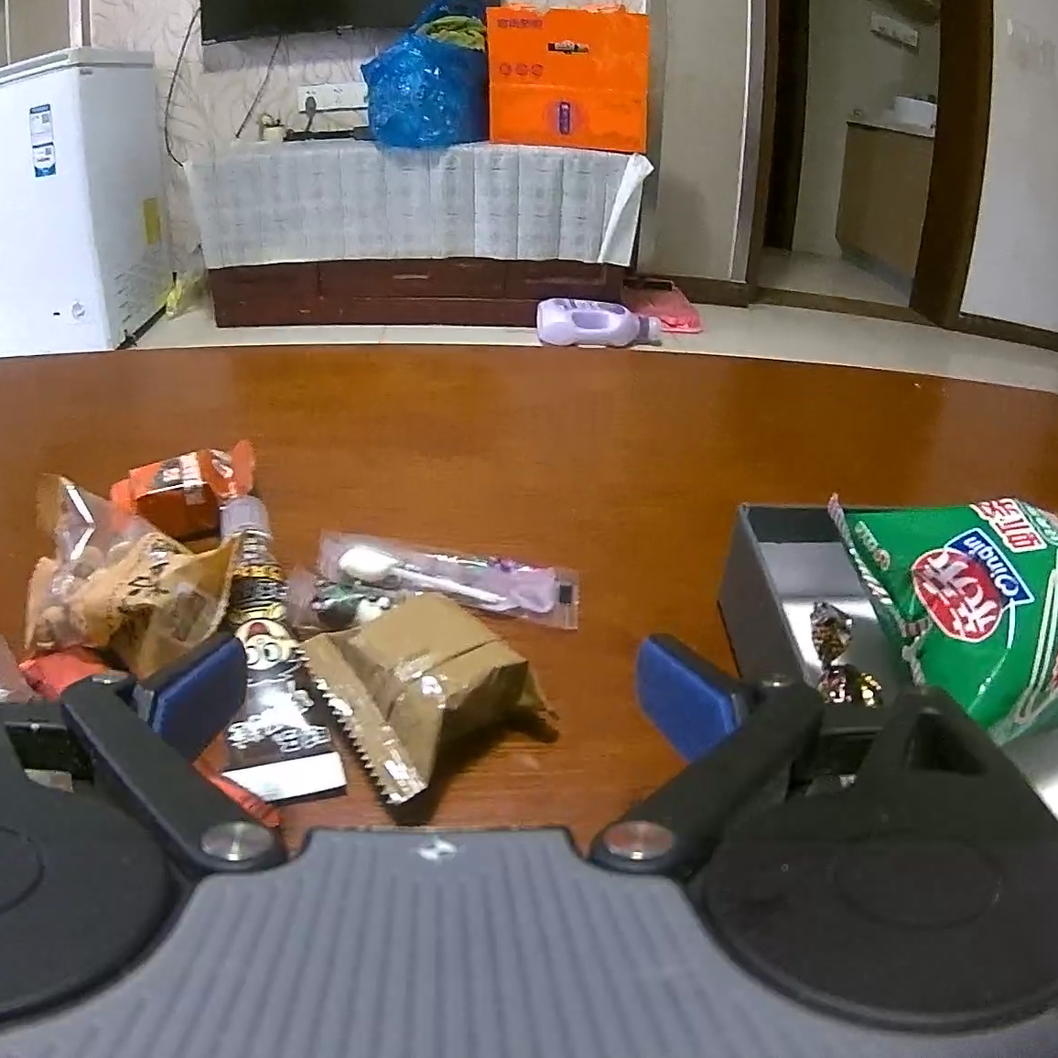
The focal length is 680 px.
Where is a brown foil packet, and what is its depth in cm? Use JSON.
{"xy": [424, 675], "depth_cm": 18.4}
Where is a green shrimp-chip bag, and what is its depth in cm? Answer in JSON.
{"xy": [1004, 613], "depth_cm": 14.4}
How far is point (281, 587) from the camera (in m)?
0.24
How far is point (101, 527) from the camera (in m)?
0.22
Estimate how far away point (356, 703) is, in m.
0.19
